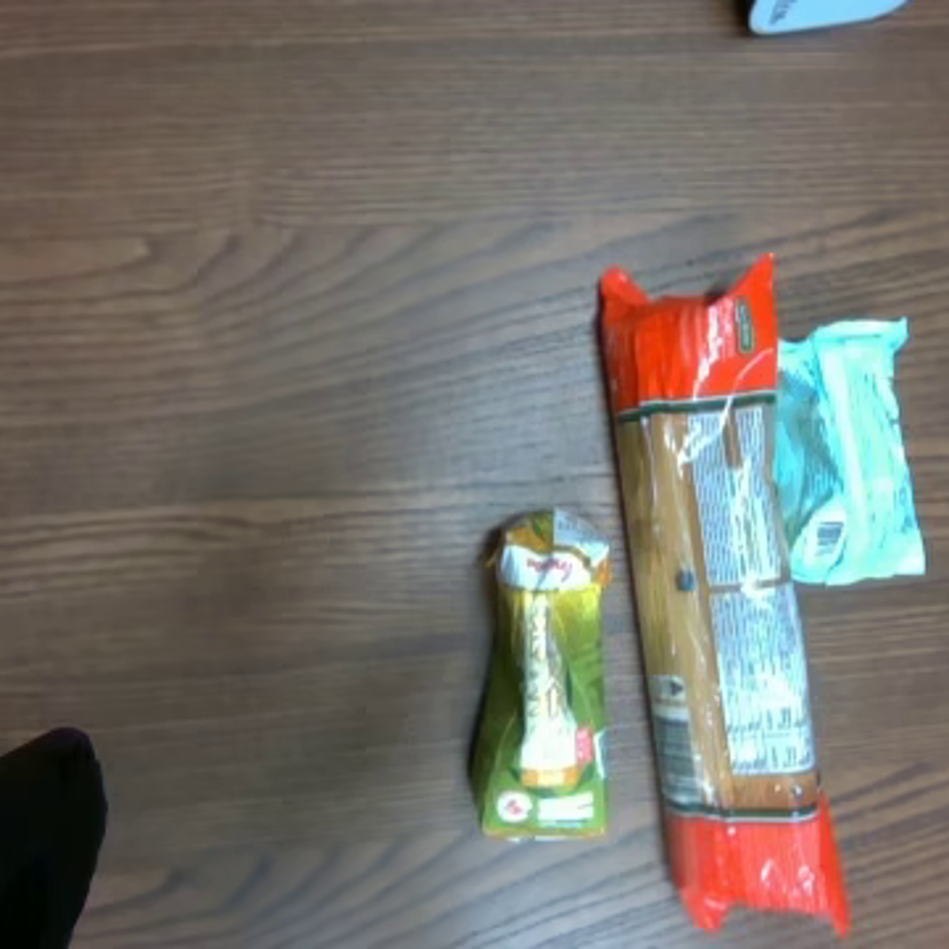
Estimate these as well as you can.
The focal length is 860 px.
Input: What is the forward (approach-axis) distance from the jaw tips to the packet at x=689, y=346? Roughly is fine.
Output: 11 inches
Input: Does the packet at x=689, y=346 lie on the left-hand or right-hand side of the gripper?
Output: right
